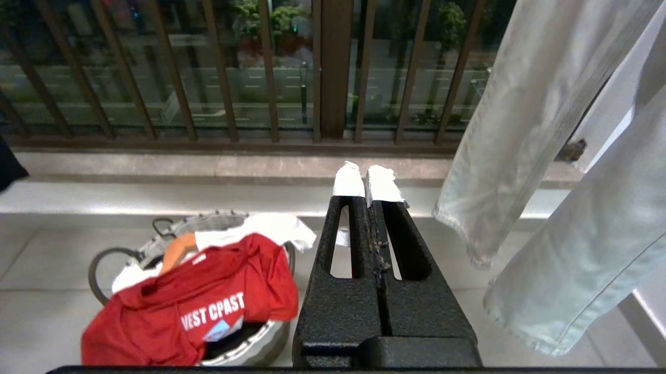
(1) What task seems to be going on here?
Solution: It looks like laundry is being handled, perhaps moving clothes between the basket and where they hang.
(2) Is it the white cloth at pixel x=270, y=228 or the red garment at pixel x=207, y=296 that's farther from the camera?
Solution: the white cloth
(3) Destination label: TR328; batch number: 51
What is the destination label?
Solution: TR328
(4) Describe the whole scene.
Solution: A black gripper with white-covered tips points towards a window with dark vertical bars, and a street is visible outside. On the tiled floor to the left is a basket holding a red garment and other clothes. Pale fabric with stitched seams hangs down on the right.
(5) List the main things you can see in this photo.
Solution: A black gripper, a basket of clothes with a red garment on top, pale hanging fabric, a tiled floor, and a window with railings.
